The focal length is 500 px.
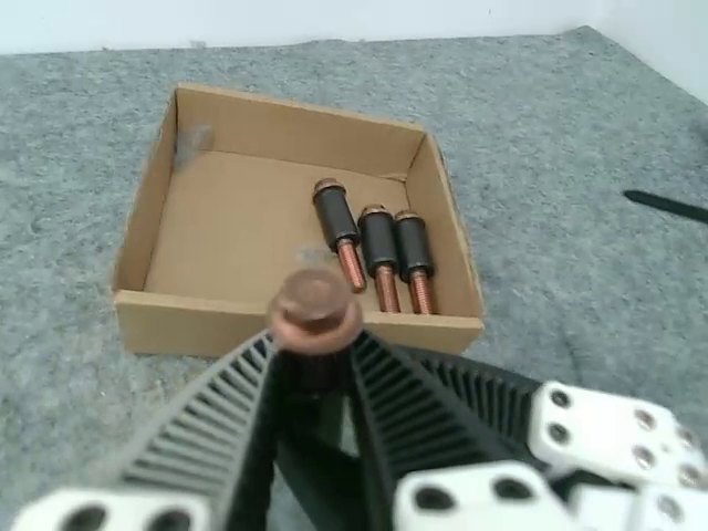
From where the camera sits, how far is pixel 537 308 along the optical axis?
311mm

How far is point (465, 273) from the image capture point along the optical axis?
26.0 centimetres

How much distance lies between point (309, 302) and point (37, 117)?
0.302m

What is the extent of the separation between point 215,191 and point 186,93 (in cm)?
6.2

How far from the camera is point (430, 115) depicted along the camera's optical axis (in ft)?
1.409

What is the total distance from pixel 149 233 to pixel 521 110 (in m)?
0.357

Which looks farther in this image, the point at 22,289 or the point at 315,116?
the point at 315,116

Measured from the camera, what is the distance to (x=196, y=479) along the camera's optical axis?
0.264 ft

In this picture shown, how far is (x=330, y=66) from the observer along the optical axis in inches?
17.37

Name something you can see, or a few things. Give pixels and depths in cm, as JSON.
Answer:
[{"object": "cardboard box", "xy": [189, 323], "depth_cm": 20.9}, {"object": "bolt", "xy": [315, 309], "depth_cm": 10.9}]

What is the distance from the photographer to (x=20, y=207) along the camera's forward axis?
269 millimetres

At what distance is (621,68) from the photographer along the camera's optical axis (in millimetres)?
570

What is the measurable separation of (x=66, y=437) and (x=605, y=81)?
583 millimetres

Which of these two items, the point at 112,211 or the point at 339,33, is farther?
the point at 339,33

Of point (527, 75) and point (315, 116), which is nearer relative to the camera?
point (315, 116)

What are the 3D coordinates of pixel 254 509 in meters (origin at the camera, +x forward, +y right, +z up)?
(0.087, -0.017, -0.042)

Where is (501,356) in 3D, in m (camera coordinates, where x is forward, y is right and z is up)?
(0.281, 0.084, -0.050)

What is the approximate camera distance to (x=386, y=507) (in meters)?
0.078
